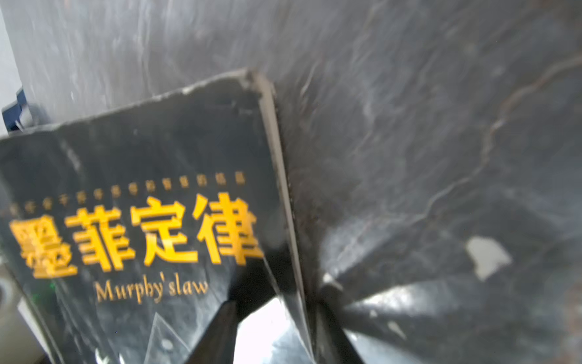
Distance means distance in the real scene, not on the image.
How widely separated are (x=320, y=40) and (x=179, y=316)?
0.396 feet

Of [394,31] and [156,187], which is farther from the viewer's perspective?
[156,187]

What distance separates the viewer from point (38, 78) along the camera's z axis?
0.770 feet

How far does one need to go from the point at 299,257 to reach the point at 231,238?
29 millimetres

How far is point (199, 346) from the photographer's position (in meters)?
0.07

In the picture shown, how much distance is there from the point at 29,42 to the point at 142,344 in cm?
30.0

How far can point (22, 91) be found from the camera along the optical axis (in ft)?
1.05

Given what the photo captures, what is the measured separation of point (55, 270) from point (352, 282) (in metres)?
0.15

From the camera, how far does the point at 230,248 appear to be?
8.5 centimetres

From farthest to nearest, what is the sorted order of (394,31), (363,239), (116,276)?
(116,276)
(363,239)
(394,31)

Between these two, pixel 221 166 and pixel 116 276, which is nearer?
pixel 221 166

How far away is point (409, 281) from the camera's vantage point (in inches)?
2.74

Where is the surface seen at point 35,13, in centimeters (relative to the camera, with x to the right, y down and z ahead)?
(-21.4, -13.2, 17.3)

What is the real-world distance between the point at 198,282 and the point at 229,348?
29 millimetres

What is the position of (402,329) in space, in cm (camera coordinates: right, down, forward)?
(3.7, 4.6, 7.7)

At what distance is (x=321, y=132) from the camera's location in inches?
2.72

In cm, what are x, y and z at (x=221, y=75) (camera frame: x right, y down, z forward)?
(-2.7, -3.8, 8.4)

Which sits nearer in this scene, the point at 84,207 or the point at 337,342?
the point at 337,342

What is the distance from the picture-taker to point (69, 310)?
0.12 meters

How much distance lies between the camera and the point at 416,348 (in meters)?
0.08

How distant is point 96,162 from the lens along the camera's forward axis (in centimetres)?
8.5

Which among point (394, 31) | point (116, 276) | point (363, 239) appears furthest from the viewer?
point (116, 276)

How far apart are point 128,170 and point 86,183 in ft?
0.07
